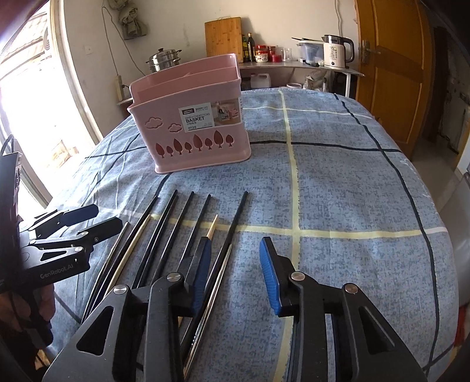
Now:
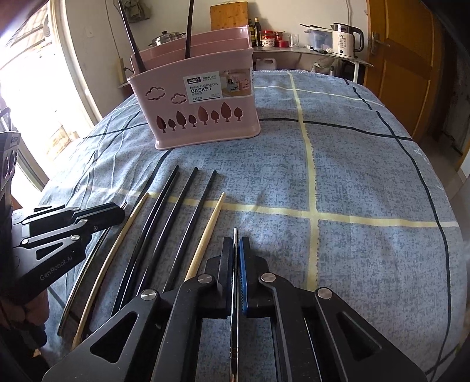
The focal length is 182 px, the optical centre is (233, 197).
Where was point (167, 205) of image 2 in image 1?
[168, 225]
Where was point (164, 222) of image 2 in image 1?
[166, 240]
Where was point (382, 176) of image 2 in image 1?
[364, 191]
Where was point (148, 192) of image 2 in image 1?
[151, 214]
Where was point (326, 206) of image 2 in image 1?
[308, 223]
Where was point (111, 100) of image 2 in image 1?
[110, 118]
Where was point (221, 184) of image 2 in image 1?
[215, 206]
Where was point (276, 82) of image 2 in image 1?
[268, 101]
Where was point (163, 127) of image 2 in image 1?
[162, 153]
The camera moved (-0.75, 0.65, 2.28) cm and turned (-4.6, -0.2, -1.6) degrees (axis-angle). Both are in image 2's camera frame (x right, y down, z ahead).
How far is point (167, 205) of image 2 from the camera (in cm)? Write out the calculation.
Match in image 1: (168, 225)
Lens distortion: small
With the camera's turn undone = (168, 225) rotated by (4.6, 0.2, 1.6) degrees = (169, 208)
Shift in y = 208 - 205 = 3 px, too small to triangulate
Depth by eye: about 16.1 cm
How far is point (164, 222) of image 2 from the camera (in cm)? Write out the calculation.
Match in image 1: (166, 240)
Lens distortion: too large to triangulate
Depth by eye: about 14.9 cm
